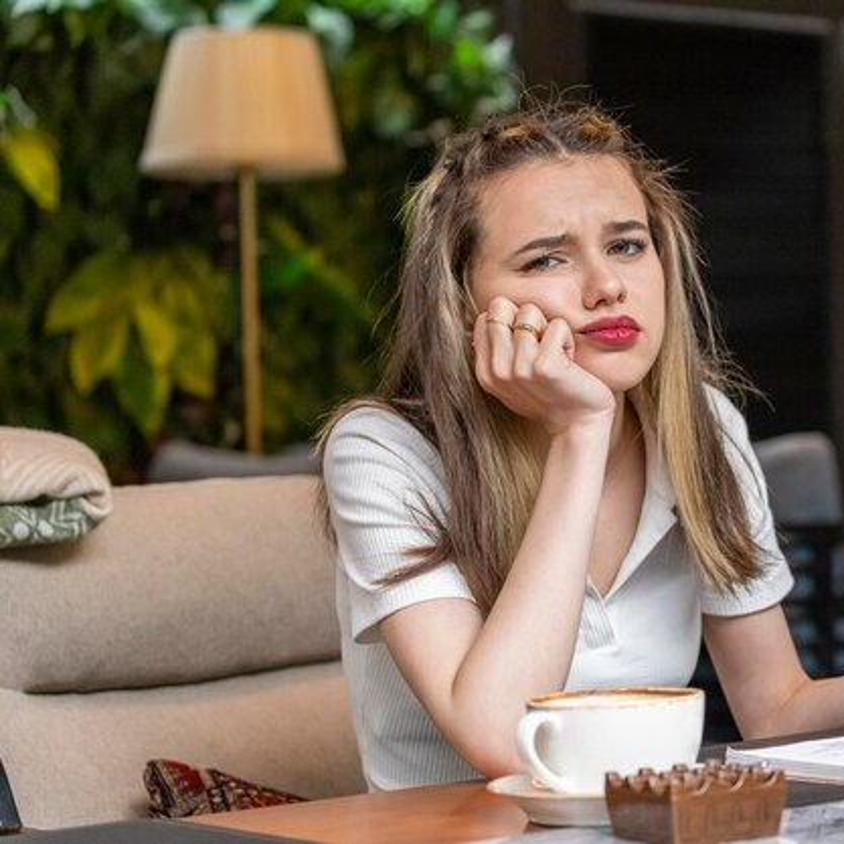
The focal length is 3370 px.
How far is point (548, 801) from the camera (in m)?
2.01
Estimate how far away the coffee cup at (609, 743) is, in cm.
200.8
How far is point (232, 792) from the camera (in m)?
2.67
